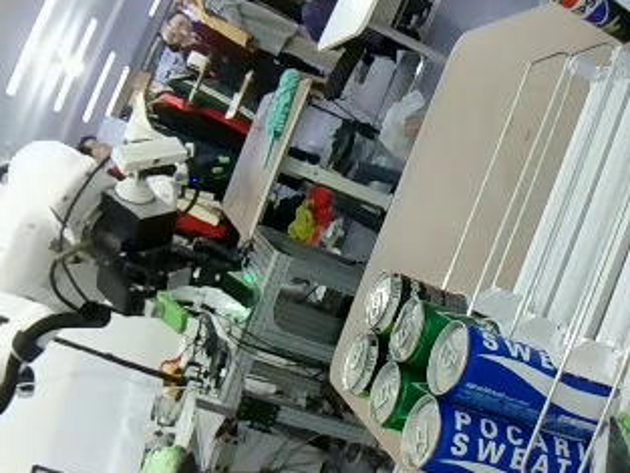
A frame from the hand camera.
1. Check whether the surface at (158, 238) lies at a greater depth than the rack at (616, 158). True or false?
True
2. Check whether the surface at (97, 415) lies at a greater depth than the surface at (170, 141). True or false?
True
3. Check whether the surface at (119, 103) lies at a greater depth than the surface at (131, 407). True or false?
True
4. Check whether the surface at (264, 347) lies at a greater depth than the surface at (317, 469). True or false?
False
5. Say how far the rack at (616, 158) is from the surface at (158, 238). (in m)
0.43 m
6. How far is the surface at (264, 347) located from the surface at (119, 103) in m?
3.18 m
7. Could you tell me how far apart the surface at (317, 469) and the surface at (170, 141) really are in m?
2.97 m
